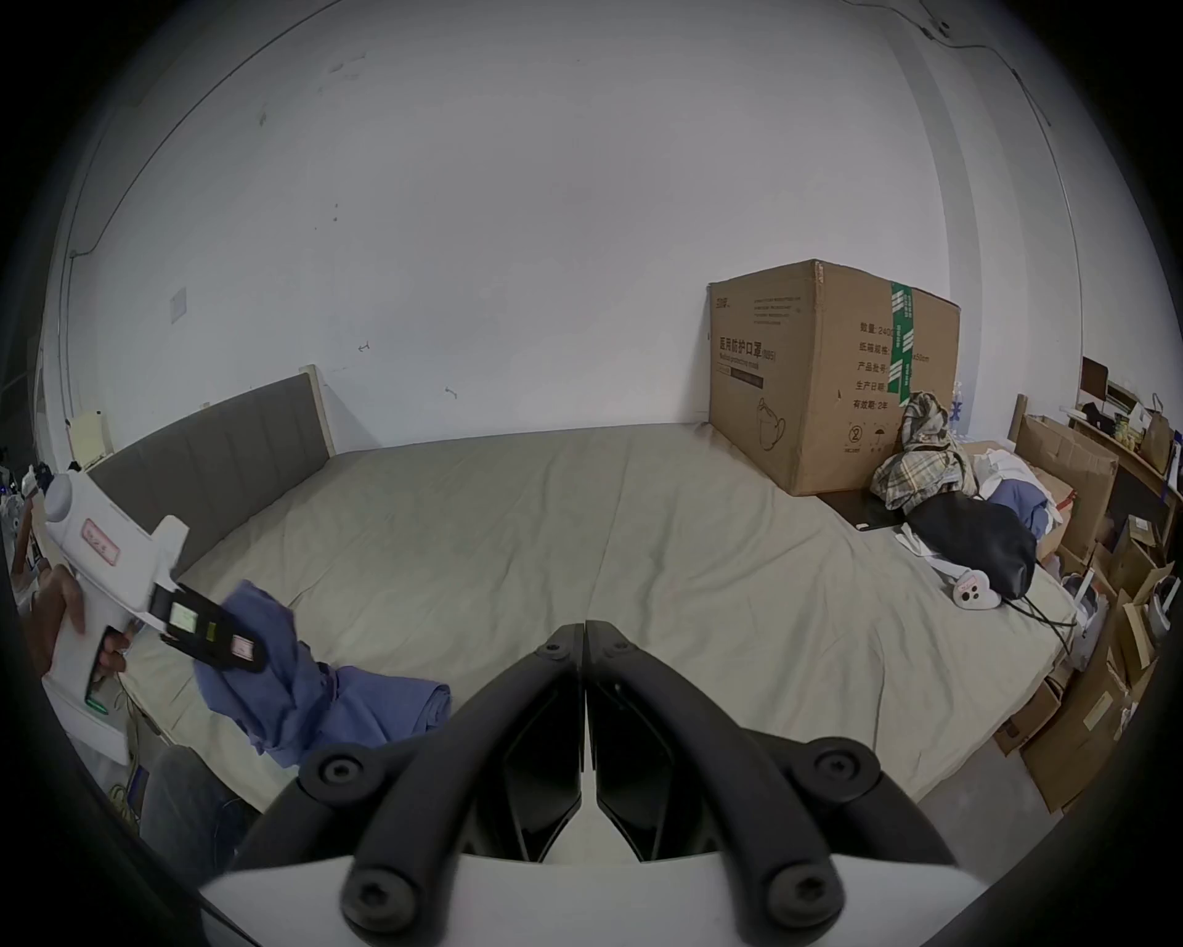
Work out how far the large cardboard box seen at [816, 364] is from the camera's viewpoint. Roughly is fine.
573mm
